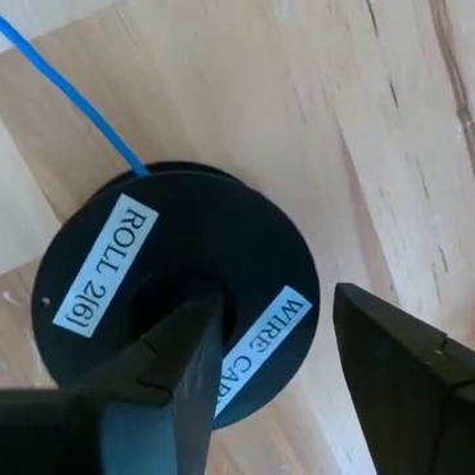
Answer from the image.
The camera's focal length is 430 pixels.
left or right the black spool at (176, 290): Left
